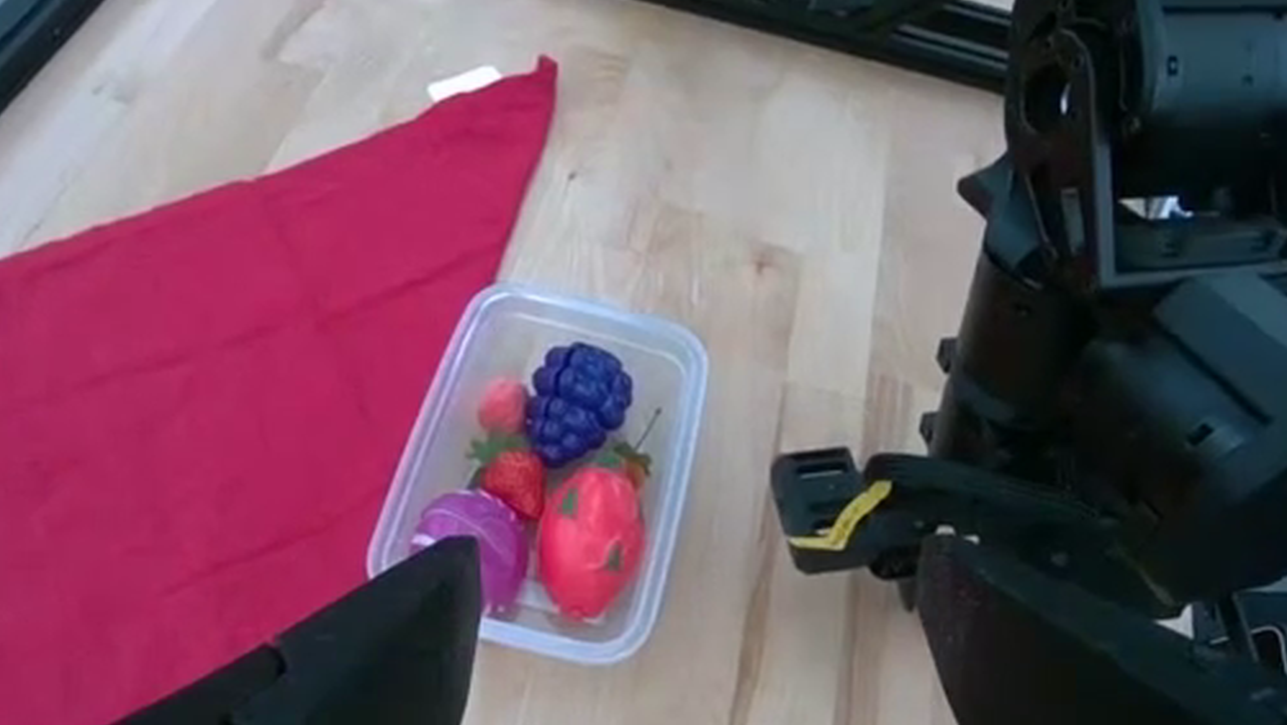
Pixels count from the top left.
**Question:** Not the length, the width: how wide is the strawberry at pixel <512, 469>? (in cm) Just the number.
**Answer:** 3.4

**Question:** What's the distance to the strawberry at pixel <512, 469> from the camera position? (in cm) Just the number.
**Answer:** 38.8

